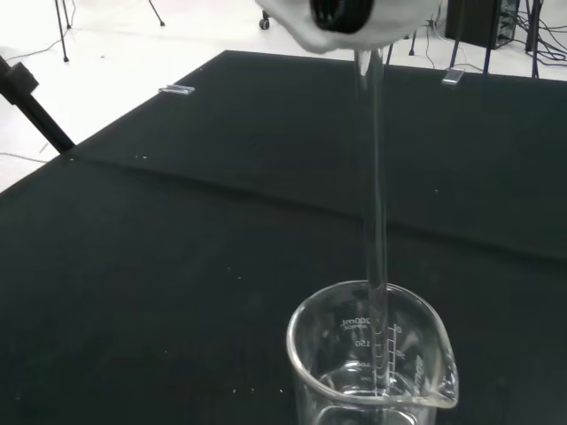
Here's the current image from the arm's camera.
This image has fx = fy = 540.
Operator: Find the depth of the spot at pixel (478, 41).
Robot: Its depth is about 266.2 cm.
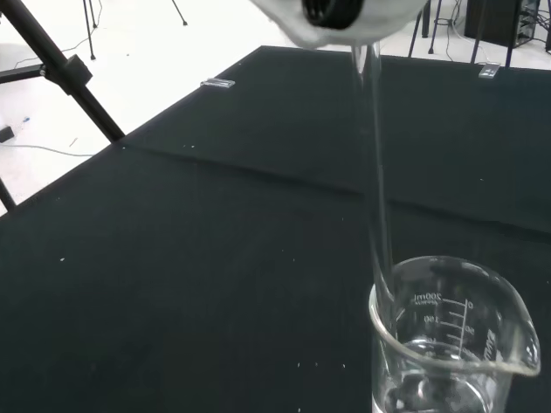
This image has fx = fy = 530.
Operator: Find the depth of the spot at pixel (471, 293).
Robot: Its depth is about 26.4 cm.
